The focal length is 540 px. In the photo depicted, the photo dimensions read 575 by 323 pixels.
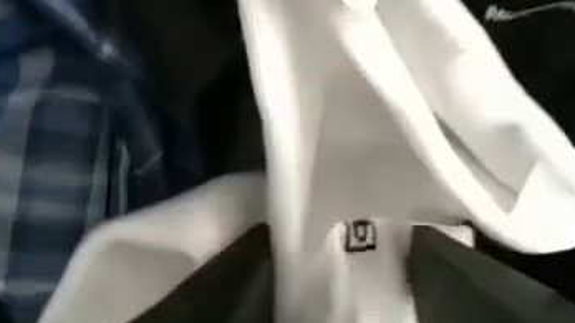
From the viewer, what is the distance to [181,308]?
6.9 centimetres

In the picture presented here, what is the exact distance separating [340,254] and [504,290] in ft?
0.106

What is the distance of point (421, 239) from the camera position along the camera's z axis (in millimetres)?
97

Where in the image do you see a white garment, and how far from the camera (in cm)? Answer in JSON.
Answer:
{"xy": [338, 186], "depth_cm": 9.9}

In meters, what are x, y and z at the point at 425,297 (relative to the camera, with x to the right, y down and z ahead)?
(0.024, 0.024, 0.093)

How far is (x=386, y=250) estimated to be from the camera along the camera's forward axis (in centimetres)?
10.3

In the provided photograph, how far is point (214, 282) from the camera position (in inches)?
3.05

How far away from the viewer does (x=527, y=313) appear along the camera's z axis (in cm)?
6.7

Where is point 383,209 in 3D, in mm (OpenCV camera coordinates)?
(18, 9, 102)

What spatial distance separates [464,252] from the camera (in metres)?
0.089

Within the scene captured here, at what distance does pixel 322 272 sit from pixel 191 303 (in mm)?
33

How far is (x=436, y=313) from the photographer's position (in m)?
0.088

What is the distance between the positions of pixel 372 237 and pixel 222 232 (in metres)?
0.028

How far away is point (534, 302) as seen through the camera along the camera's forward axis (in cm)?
7.1
